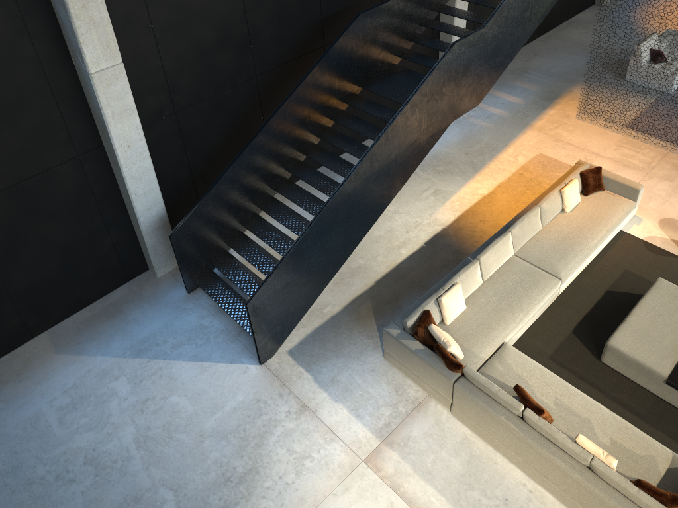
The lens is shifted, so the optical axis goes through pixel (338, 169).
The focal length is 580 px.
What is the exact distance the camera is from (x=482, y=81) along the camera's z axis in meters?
8.32

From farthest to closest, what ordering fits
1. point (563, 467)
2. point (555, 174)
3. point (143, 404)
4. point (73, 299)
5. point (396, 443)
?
point (555, 174), point (73, 299), point (143, 404), point (396, 443), point (563, 467)

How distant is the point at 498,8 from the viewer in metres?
7.90

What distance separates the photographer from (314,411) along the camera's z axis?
6.73 meters

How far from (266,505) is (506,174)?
6.49m

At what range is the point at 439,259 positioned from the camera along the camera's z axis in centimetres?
857

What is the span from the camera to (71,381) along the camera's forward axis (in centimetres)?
728

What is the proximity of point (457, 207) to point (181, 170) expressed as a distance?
4398 millimetres

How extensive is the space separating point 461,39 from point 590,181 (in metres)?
3.18

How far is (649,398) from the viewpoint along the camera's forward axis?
656 cm

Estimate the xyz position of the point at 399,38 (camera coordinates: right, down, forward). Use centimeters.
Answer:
(98, -212, 941)

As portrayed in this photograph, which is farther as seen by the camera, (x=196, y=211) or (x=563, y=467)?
(x=196, y=211)

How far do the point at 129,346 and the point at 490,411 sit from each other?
183 inches

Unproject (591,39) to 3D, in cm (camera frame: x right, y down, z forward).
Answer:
(622, -320, 1430)

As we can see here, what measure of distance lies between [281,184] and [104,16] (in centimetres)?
348

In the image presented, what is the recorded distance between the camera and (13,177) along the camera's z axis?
22.5 ft

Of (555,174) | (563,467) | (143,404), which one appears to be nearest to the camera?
(563,467)

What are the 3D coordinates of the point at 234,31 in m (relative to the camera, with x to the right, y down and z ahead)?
(-1.47, -1.95, 8.21)

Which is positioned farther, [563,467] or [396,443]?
[396,443]

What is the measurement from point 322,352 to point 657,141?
7384mm

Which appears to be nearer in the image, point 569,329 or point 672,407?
point 672,407

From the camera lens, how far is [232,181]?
8098mm

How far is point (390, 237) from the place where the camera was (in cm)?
903
